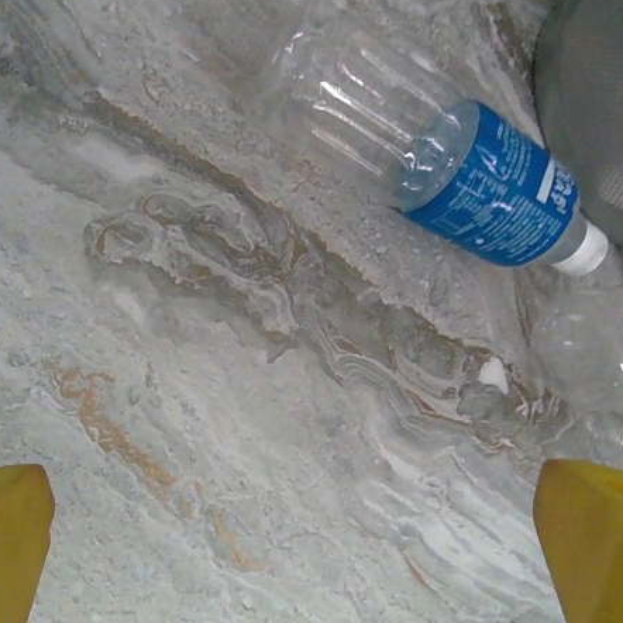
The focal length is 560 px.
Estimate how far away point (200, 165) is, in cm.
26.0
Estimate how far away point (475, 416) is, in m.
0.297
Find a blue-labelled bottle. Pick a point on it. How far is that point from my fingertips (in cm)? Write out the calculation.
Where the fingertips would meet: at (290, 493), depth ≈ 9.3 cm
Blue-labelled bottle: at (488, 200), depth ≈ 25.8 cm
Forward = object depth - fingertip depth = 25.8 - 9.3 = 16.5 cm
Right of the fingertips ≈ 9.5 cm
Down from the fingertips ≈ -7.5 cm
Total distance = √(forward² + right² + down²) = √(16.5² + 9.5² + (-7.5)²) = 20.5 cm
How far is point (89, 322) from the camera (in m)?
0.227
